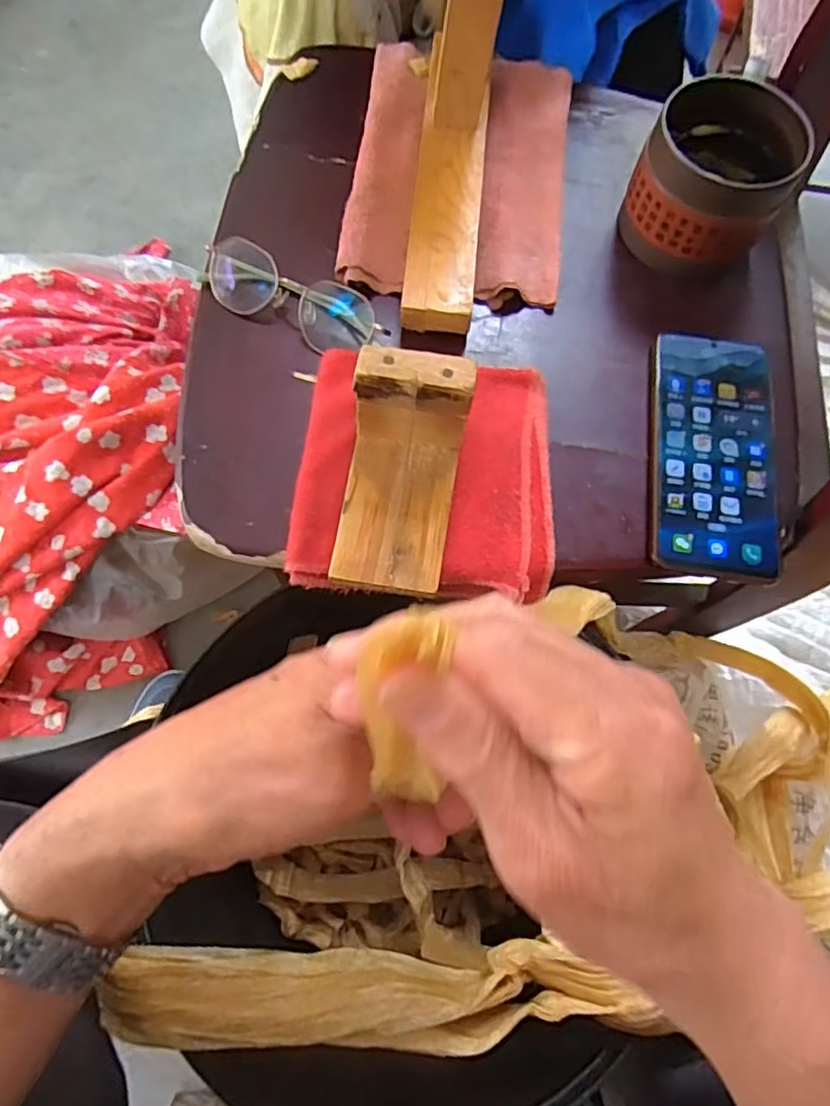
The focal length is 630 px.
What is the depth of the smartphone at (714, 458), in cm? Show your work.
Opposite edges: (719, 339), (718, 577)
Actual size across the view ≈ 14.8 cm
Size in the image = √((719 − 718)² + (577 − 339)²) = 238 px
Distance = focal length × actual size / size in the image = 630 × 14.8 / 238 = 39.2 cm
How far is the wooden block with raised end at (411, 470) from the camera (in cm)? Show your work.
Opposite edges: (419, 351), (383, 590)
Actual size across the view ≈ 12.7 cm
Size in the image = √((419 − 383)² + (590 − 351)²) = 242 px
Distance = focal length × actual size / size in the image = 630 × 12.7 / 242 = 33.1 cm
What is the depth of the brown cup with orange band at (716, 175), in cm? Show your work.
Opposite edges: (765, 83), (666, 274)
Actual size across the view ≈ 14.5 cm
Size in the image = √((765 − 666)² + (274 − 83)²) = 215 px
Distance = focal length × actual size / size in the image = 630 × 14.5 / 215 = 42.5 cm
